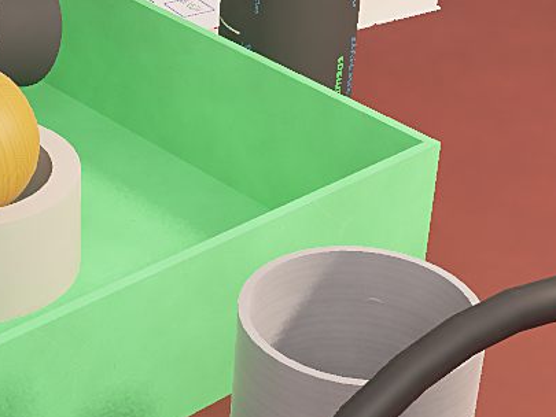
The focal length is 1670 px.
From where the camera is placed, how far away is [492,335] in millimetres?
367

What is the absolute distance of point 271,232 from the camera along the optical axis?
64.4 centimetres

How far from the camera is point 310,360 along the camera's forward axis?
0.574 metres

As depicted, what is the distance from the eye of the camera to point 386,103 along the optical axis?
0.900 metres

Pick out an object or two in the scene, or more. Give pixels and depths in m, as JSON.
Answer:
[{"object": "mug", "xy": [293, 402], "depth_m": 0.501}]

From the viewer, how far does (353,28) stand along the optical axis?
0.816 meters

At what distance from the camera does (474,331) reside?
36.5cm

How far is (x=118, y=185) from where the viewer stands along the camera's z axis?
31.47 inches
